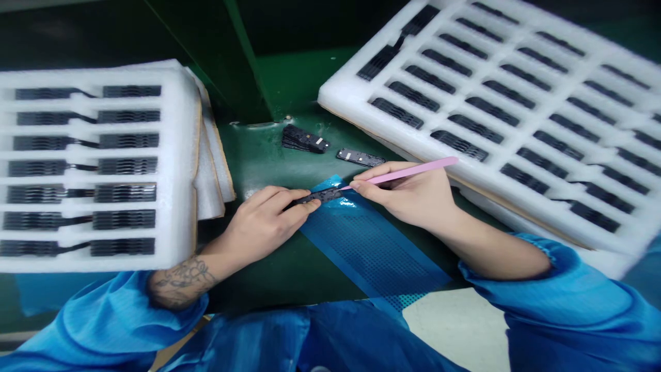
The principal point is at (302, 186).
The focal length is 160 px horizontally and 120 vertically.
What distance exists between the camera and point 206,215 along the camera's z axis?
0.595ft

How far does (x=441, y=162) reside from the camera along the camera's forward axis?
159 millimetres

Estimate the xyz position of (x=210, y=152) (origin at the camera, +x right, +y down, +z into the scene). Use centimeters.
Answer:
(-12.0, -5.8, 21.1)

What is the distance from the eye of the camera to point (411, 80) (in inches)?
7.33

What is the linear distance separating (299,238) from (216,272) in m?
0.110

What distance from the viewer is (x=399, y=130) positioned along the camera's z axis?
0.184 metres

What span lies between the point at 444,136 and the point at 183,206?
30.4 cm

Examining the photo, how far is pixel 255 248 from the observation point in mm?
173

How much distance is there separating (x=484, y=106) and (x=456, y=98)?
4.0cm

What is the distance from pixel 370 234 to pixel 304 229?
9.7 centimetres

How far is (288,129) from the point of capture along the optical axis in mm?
226

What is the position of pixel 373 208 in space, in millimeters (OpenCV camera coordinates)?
(104, 41, 236)

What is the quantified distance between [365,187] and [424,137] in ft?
0.323

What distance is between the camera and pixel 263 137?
245 millimetres

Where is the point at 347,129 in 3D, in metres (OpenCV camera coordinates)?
(0.069, -0.114, 0.246)

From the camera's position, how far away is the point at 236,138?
0.247 meters

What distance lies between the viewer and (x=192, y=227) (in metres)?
0.176
